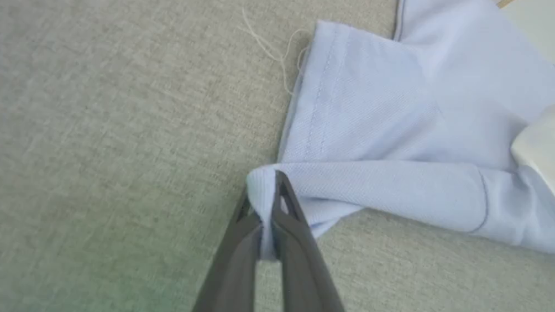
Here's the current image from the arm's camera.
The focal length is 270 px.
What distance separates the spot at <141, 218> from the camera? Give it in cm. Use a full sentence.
The camera is separated from the spot at <141, 218> by 9.8cm.
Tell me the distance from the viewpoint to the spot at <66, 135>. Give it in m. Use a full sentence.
The spot at <66, 135> sits 0.093m from the camera.
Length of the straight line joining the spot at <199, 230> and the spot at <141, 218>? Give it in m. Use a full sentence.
From the spot at <199, 230> to the spot at <141, 218> it is 0.022m.
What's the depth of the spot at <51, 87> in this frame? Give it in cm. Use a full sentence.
Looking through the camera, the spot at <51, 87> is about 9.5cm away.
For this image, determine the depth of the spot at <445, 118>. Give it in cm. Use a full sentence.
Relative to the camera, the spot at <445, 118> sits at a depth of 17.0cm.
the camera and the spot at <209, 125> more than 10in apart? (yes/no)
no
